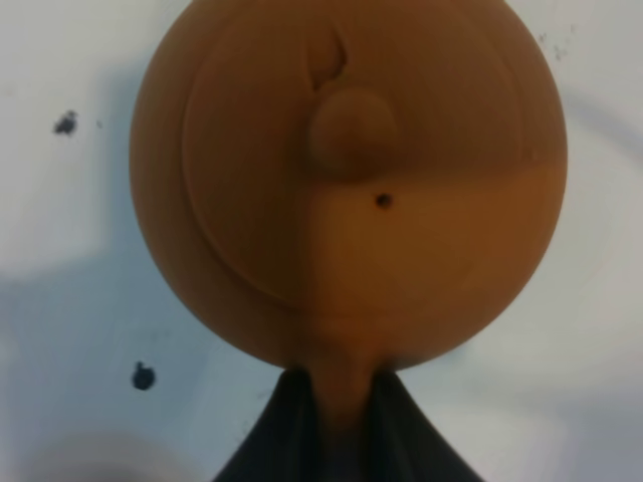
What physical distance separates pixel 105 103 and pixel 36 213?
0.186 ft

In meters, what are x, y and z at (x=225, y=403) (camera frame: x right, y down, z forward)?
(-0.037, 0.066, 0.242)

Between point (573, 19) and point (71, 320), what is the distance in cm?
23.6

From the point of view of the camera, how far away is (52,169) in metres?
0.272

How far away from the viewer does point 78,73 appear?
27.6 cm

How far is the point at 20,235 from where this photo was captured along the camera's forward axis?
10.63 inches

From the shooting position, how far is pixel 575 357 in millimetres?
224

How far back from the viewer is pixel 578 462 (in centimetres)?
21.9

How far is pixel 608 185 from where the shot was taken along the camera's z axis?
22.9cm

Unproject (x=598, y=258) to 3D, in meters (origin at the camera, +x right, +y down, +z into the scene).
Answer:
(0.103, 0.008, 0.227)

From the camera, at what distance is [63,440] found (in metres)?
0.252

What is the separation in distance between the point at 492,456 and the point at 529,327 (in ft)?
0.159

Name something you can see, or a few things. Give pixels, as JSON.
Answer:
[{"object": "brown teapot", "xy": [347, 181]}]

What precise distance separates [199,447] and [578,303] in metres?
0.154

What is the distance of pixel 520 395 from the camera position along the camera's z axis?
22.5cm
